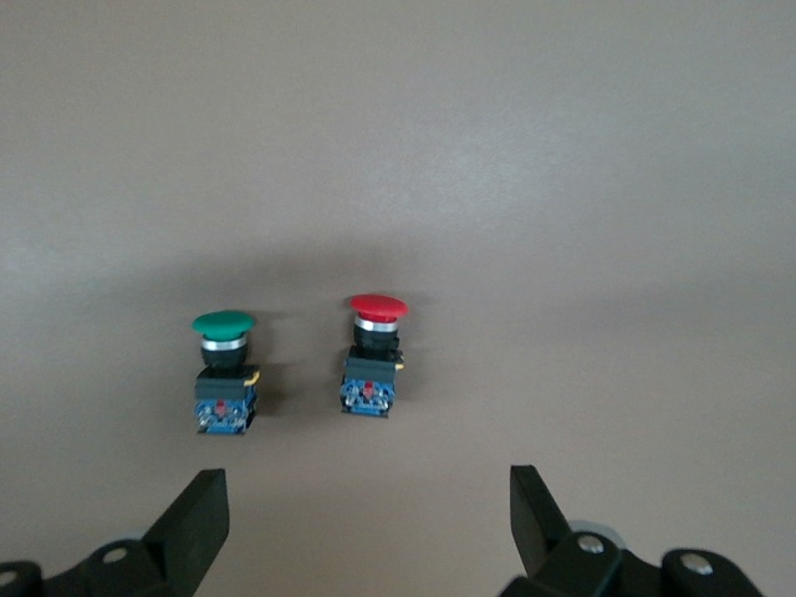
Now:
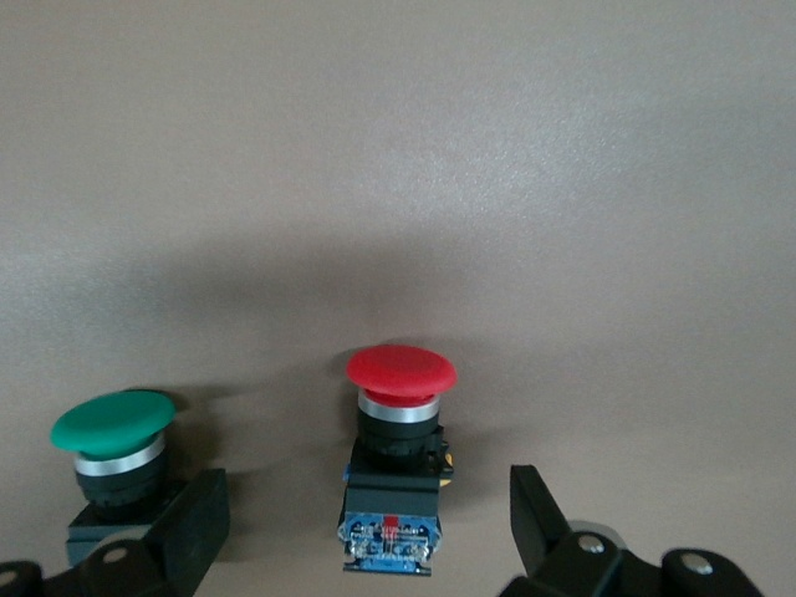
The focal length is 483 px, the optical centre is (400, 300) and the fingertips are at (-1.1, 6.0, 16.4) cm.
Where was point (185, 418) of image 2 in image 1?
[256, 329]
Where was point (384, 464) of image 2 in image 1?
[366, 353]
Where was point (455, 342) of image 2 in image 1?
[409, 295]
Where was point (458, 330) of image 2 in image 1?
[411, 288]
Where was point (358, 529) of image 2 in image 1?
[351, 389]
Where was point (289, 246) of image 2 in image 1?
[320, 238]
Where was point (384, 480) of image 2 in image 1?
[366, 362]
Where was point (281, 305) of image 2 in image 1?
[313, 270]
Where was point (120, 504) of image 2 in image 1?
[223, 367]
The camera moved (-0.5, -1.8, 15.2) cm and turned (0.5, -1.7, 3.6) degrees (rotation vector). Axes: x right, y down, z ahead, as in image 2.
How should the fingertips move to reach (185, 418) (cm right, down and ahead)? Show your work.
Same point in image 1: (256, 329)
Lens distortion: small
Corrected for the turn = (256, 329) rotated by (-0.5, 1.7, -3.6) degrees = (274, 341)
Shift in x = 274 - 185 = 89 px
Pixels from centre = 274 - 400 = -126 px
Depth = (focal length · move right - pixels from centre · move ahead) / shift = (483 · (-0.5) - (-126) · 15.2) / 89 = (-241.5 - (-1915.2)) / 89 = 1673.7 / 89 = 18.8 cm
Right of the camera = (x - centre x) · depth / focal length = (185 - 400) · 18.8 / 483 = -8.4 cm
Down from the camera = (y - centre y) · depth / focal length = (418 - 300) · 18.8 / 483 = 4.6 cm
From the fingertips = (right, down, depth) - fingertips = (-8.4, 4.6, 18.8) - (-1.1, 6.0, 16.4) = (-7.3, -1.4, 2.4) cm
Between the fingers? no
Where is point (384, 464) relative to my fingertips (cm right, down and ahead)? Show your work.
Same point in image 1: (366, 353)
Lens distortion: small
Corrected for the turn = (366, 353) rotated by (-0.5, 1.7, -3.6) degrees = (384, 359)
Shift in y = 359 - 464 = -105 px
Pixels from centre = 359 - 300 = 59 px
Depth = (focal length · move down - pixels from centre · move ahead) / shift = (483 · (-1.8) - 59 · 15.2) / (-105) = (-869.4 - 896.8) / (-105) = -1766.2 / (-105) = 16.8 cm
Right of the camera = (x - centre x) · depth / focal length = (384 - 400) · 16.8 / 483 = -0.6 cm
Down from the camera = (y - centre y) · depth / focal length = (464 - 300) · 16.8 / 483 = 5.7 cm
From the fingertips = (right, down, depth) - fingertips = (-0.6, 5.7, 16.8) - (-1.1, 6.0, 16.4) = (0.5, -0.3, 0.4) cm
Between the fingers? maybe
